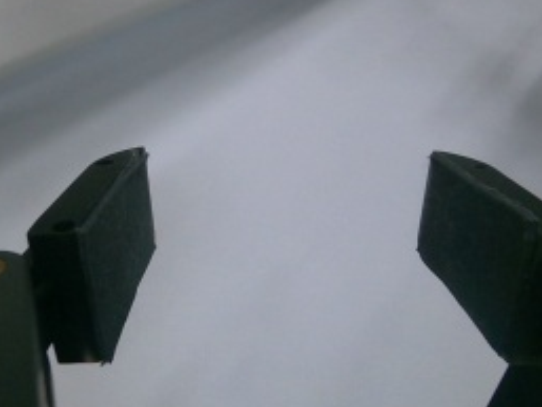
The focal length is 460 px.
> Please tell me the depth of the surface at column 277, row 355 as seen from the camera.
212 mm.
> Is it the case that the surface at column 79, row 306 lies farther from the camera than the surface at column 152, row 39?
No.
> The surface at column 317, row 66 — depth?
315 mm.
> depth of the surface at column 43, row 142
225 mm.
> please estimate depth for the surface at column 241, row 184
251 mm.
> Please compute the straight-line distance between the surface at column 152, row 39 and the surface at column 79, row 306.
240 mm.
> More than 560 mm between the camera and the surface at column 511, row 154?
No.
